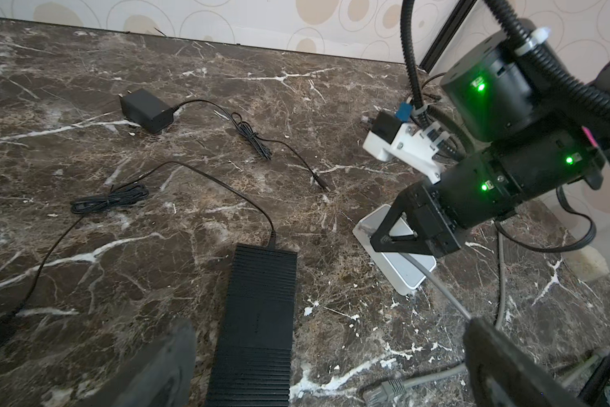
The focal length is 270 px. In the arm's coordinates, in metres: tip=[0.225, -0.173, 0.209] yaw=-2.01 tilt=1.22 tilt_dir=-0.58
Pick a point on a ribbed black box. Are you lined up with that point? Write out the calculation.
Ribbed black box: pixel (252, 367)
Where the gripper would land if it went straight down: (245, 399)
Error right in the image ≈ 0.002 m
Error up in the image ≈ 0.021 m
Image right, in the arm's axes = (cos(yaw), sin(yaw)) = (cos(-2.01), sin(-2.01)) = (-0.425, -0.905)
Image up, in the arm's axes = (-sin(yaw), cos(yaw)) = (0.905, -0.425)
Move = error right × image right + error up × image up = 0.002 × (-0.425, -0.905) + 0.021 × (0.905, -0.425) = (0.018, -0.011) m
Goal = tip + move = (0.225, -0.173) + (0.018, -0.011) = (0.243, -0.184) m
Distance to move = √(0.018² + (-0.011)²) = 0.021 m
Lined up (within 0.02 m)? 0.021 ≥ 0.02, so no
